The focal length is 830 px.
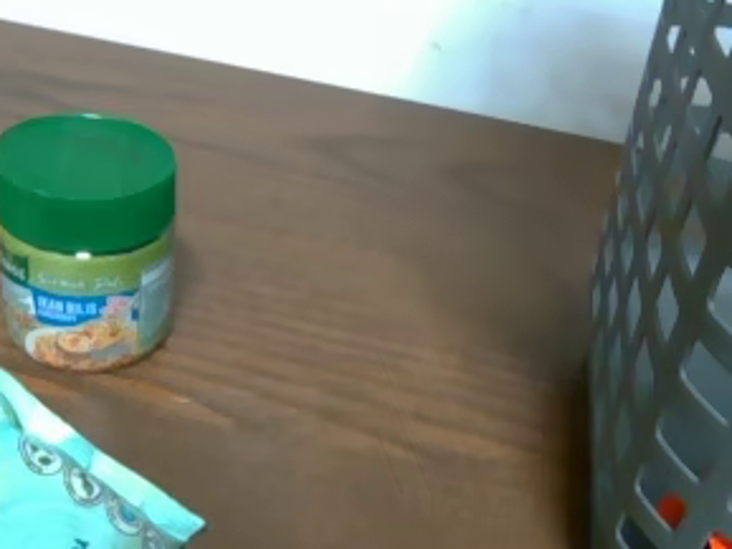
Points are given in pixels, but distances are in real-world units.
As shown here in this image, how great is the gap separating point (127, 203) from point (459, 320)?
0.18 meters

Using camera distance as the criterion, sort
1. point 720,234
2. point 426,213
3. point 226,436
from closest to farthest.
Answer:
1. point 720,234
2. point 226,436
3. point 426,213

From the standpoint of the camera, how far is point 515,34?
584 millimetres

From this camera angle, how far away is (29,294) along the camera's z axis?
30.7 centimetres

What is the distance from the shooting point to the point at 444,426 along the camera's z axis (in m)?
0.35

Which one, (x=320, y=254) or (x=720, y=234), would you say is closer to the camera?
(x=720, y=234)

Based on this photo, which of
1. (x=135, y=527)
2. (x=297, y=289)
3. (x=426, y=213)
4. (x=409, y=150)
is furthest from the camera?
(x=409, y=150)

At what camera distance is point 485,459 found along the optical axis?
13.20 inches

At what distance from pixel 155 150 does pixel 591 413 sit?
0.20m

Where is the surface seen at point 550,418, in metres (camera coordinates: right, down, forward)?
(0.082, 0.065, 0.363)

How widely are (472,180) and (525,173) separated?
44mm

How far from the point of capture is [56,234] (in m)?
0.29

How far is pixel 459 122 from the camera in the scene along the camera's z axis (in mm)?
605

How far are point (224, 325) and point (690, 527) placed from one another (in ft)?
0.72

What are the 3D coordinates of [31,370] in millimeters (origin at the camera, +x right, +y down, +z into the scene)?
(-134, 39, 330)

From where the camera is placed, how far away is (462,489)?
32.1 centimetres

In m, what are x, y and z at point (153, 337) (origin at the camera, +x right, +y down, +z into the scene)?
(-0.088, 0.026, 0.341)

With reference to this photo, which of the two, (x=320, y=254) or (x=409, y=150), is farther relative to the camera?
(x=409, y=150)

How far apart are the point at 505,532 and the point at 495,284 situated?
163 mm

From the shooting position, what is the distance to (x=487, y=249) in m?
0.47

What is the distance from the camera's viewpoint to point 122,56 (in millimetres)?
587

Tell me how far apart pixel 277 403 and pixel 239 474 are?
4.1 centimetres
